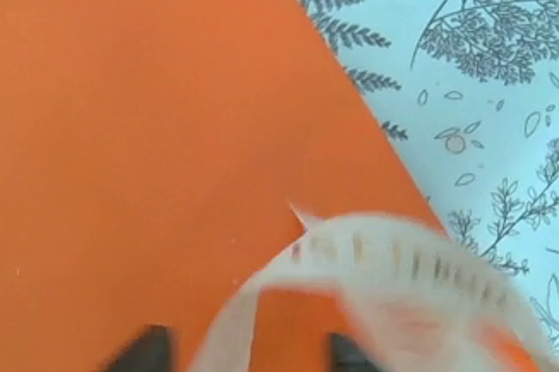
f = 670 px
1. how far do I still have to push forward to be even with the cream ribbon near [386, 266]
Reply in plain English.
Along the gripper's pointing direction, the cream ribbon near [386, 266] lies ahead of the fingertips by 4.2 cm.
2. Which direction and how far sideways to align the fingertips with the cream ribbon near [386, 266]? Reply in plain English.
The left-right offset of the cream ribbon near [386, 266] with respect to the end effector is 4.0 cm to the right.
